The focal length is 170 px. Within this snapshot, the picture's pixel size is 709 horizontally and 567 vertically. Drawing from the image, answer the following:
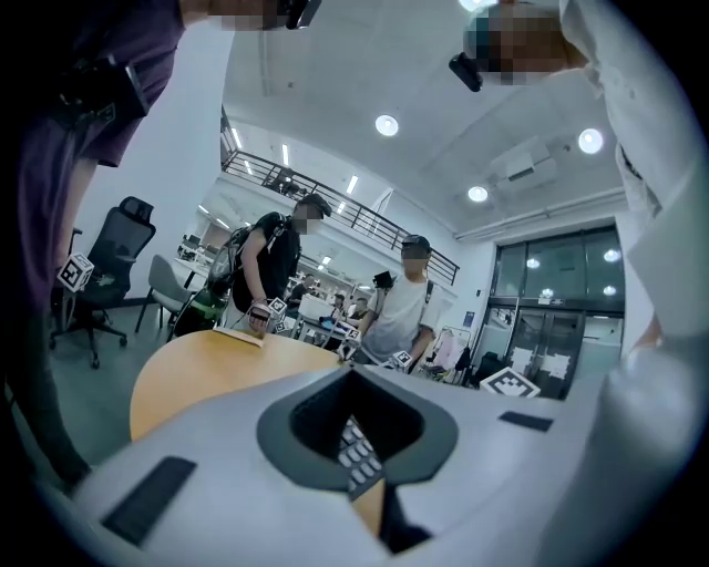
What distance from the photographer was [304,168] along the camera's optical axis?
4951mm

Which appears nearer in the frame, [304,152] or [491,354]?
[491,354]

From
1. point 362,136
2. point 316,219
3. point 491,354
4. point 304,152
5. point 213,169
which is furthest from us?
point 304,152

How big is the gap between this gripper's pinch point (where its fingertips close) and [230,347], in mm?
605

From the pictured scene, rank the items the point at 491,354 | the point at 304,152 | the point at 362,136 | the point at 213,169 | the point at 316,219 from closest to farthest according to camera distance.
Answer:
the point at 316,219, the point at 213,169, the point at 491,354, the point at 362,136, the point at 304,152

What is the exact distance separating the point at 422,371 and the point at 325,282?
11.721 feet

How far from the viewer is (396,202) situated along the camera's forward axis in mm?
4546

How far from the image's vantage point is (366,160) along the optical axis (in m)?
4.04

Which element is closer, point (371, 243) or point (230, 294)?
point (230, 294)

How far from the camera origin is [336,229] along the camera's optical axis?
374.1 centimetres

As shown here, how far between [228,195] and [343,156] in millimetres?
3151

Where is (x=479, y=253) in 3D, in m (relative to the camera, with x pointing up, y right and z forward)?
(0.939, 3.857, 4.414)

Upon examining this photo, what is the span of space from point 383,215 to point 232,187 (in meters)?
3.88

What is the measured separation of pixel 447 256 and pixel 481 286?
138.4 centimetres

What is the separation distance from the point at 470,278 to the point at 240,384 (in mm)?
5532

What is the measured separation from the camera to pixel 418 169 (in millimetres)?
4014

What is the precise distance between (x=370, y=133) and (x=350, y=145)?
0.62 m

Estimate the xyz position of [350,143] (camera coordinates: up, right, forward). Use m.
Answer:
(3.749, -0.085, 3.702)

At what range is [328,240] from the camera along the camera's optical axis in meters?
4.01

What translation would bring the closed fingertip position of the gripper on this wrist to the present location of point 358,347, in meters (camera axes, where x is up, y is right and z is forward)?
(-0.301, 0.017, 0.783)

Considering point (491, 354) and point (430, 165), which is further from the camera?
point (430, 165)

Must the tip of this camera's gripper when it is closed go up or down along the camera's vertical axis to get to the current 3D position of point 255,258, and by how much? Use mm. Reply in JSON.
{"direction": "up", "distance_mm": 177}

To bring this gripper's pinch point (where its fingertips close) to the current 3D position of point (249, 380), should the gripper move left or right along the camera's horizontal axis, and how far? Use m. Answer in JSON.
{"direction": "left", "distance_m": 0.288}

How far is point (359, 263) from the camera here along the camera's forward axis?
14.889ft

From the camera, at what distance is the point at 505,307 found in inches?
138.38

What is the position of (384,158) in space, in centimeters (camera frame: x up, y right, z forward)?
(343.1, 85.6, 393.9)

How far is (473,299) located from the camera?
160.75 inches
